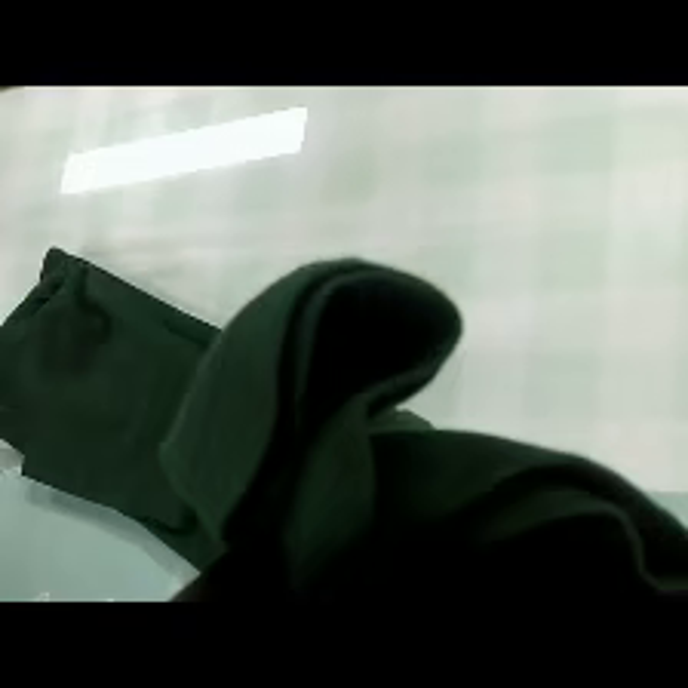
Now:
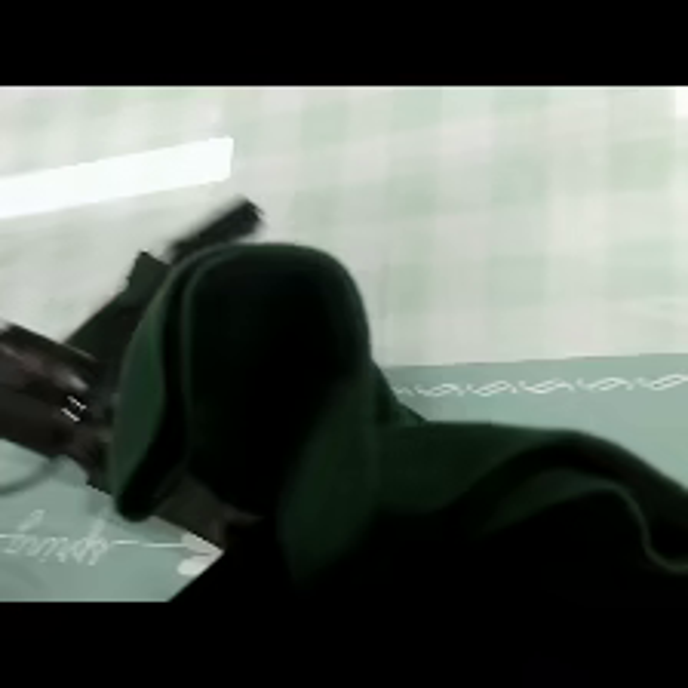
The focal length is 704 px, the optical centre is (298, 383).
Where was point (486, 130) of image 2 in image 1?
[543, 199]
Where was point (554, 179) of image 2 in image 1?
[623, 267]
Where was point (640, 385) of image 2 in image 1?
out of view
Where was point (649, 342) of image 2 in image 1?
out of view
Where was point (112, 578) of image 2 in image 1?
out of view
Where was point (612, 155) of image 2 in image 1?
out of view
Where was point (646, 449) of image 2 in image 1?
out of view
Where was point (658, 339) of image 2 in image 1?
out of view
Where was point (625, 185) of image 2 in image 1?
out of view
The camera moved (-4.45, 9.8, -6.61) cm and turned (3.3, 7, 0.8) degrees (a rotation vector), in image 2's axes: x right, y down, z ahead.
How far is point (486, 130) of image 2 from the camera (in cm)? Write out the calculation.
Match in image 1: (543, 199)
Lens distortion: small
Corrected for the turn = (543, 199) rotated by (-3.3, -7, -0.8) degrees = (445, 244)
Shift in y = 244 - 130 = 114 px
Pixels from centre = 244 - 383 = -139 px
Depth = (focal length * move down - pixels from centre * move ahead) / shift = (704 * 9.8 - (-139) * (-6.61)) / 114 = (6899.2 - 918.79) / 114 = 5980.41 / 114 = 52.5 cm
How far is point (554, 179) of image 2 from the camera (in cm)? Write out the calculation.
Match in image 1: (623, 267)
Lens distortion: small
Corrected for the turn = (623, 267) rotated by (-3.3, -7, -0.8) degrees = (520, 309)
Shift in y = 309 - 179 = 130 px
Pixels from centre = 309 - 383 = -74 px
Depth = (focal length * move down - pixels from centre * move ahead) / shift = (704 * 9.8 - (-74) * (-6.61)) / 130 = (6899.2 - 489.14) / 130 = 6410.06 / 130 = 49.3 cm
